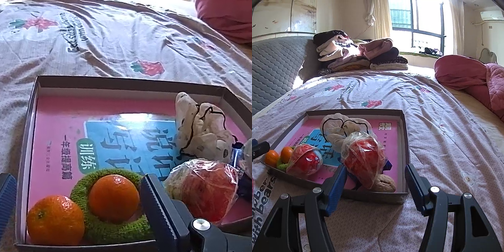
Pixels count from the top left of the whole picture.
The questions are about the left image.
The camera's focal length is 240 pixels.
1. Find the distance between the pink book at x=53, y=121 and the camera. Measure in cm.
26.7 centimeters
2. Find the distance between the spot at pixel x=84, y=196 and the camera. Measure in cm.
17.7 centimeters
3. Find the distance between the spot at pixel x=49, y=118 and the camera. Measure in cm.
26.9 centimeters
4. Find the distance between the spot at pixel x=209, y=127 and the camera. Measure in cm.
26.9 centimeters
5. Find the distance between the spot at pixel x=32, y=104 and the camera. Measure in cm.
24.8 centimeters
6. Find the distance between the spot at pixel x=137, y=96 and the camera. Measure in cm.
33.9 centimeters
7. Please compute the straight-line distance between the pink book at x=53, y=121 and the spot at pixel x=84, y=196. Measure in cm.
12.0 centimeters
